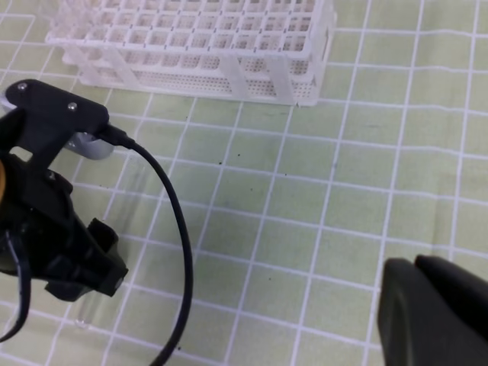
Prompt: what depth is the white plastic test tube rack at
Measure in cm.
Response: 36.2 centimetres.

